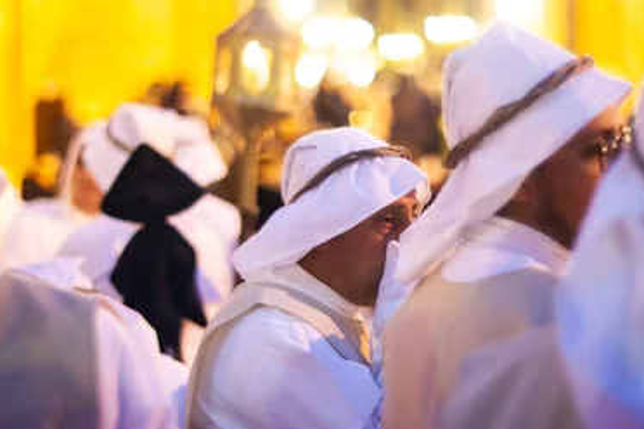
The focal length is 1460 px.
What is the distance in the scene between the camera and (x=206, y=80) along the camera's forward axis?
15.9 meters

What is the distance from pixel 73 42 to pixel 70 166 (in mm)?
8980

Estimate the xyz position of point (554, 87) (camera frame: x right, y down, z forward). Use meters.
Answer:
(0.43, -0.23, 2.67)

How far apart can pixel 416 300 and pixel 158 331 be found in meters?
2.69

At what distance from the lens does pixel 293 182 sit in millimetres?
3699

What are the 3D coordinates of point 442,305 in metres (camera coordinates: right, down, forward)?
(0.22, 0.16, 2.61)

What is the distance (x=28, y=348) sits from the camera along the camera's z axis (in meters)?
2.35

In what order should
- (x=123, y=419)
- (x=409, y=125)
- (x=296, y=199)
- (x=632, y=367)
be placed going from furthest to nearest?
(x=409, y=125) > (x=296, y=199) > (x=123, y=419) > (x=632, y=367)

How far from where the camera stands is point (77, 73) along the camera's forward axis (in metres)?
15.5

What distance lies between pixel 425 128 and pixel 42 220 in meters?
3.04

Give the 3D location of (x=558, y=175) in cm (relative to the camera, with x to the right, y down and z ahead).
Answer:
(43, -7, 265)

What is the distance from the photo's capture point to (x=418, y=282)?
2829 millimetres

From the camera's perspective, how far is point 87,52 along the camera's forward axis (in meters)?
15.5

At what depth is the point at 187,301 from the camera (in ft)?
17.6

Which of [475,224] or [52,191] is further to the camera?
[52,191]

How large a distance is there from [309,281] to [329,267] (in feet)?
0.22

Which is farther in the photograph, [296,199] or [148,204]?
[148,204]

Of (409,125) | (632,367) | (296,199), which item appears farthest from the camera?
(409,125)

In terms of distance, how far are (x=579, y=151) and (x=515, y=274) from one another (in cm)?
31

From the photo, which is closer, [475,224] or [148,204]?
[475,224]

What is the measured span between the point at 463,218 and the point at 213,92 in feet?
15.7

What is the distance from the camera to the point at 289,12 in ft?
55.7

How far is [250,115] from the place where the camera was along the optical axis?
690cm
